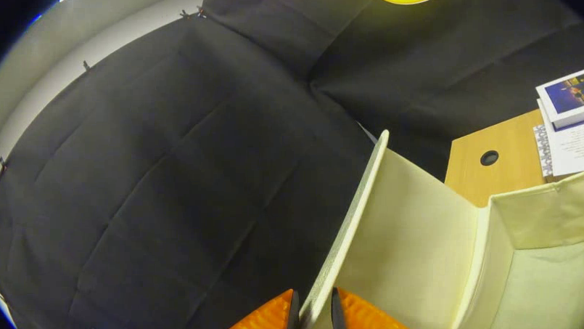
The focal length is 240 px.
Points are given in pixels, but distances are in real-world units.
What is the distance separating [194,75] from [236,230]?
0.573 metres

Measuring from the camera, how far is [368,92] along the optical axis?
80.6 cm

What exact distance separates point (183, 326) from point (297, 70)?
102.3 cm

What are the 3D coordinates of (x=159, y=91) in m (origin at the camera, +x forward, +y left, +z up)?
(0.625, 0.407, 0.273)

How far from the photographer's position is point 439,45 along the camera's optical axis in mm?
510

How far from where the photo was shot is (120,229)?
0.464 meters

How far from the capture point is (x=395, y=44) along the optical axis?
60.0 centimetres

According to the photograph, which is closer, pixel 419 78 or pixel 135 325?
pixel 135 325

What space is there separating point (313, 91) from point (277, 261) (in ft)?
2.210

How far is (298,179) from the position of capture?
0.719 meters

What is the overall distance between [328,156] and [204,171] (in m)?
0.400

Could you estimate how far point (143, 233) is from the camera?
1.602 feet

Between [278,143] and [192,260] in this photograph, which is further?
[278,143]

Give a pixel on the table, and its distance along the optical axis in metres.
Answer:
[498,185], 0.398 metres

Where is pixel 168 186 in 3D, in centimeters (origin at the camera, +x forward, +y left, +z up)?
(55.9, 32.1, -5.3)

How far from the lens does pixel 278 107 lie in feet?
2.525

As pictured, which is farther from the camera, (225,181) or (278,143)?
(278,143)

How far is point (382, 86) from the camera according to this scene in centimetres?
75.1
